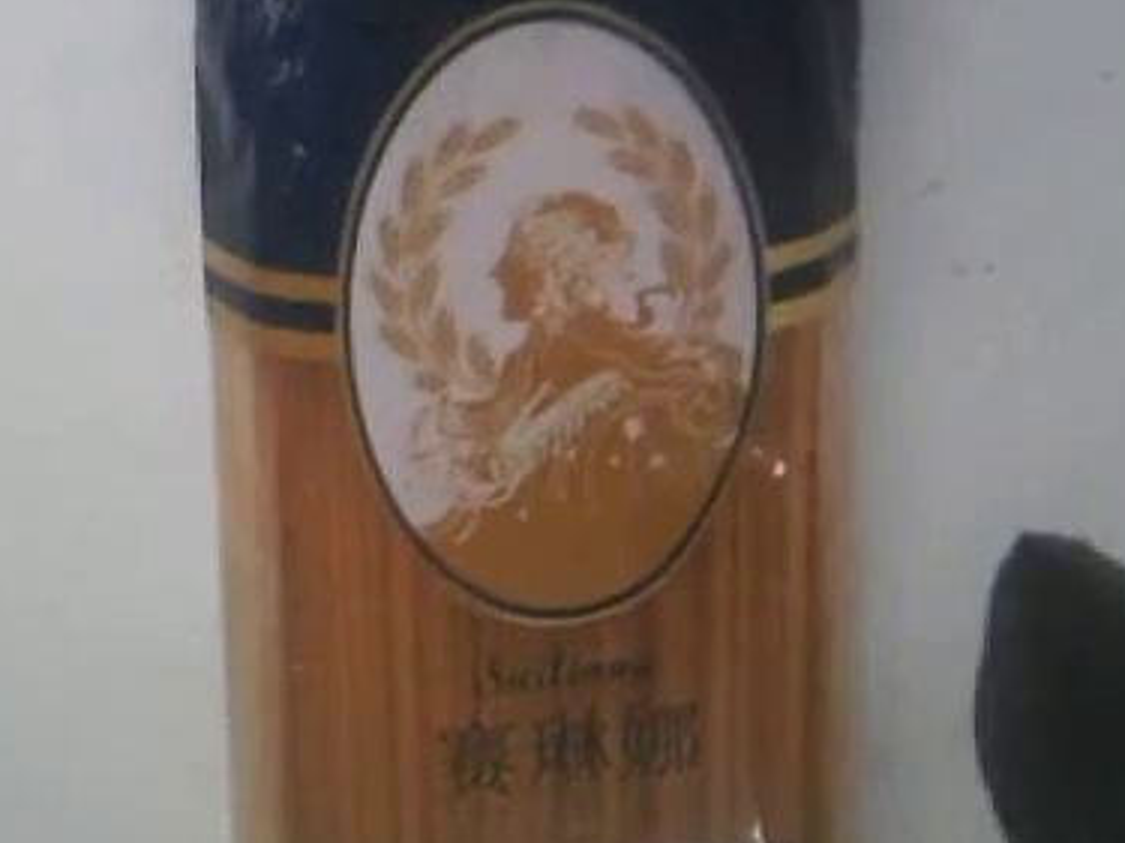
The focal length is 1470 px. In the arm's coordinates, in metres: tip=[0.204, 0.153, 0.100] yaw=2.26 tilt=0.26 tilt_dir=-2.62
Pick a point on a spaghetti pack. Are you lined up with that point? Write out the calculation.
Spaghetti pack: pixel (517, 364)
Spot straight below the gripper: (358, 468)
Error right in the picture ≈ 0.019 m
Error up in the picture ≈ 0.014 m
Picture right, in the arm's axes = (cos(yaw), sin(yaw)) = (cos(2.26), sin(2.26)) = (-0.636, 0.772)
Picture up, in the arm's axes = (-sin(yaw), cos(yaw)) = (-0.772, -0.636)
Move = error right · picture right + error up · picture up = 0.019 · (-0.636, 0.772) + 0.014 · (-0.772, -0.636) = (-0.023, 0.006) m
Target = tip + move = (0.204, 0.153) + (-0.023, 0.006) = (0.181, 0.159) m
Length of the move = √((-0.023)² + 0.006²) = 0.024 m
Lined up (within 0.02 m)? 0.024 ≥ 0.02, so no
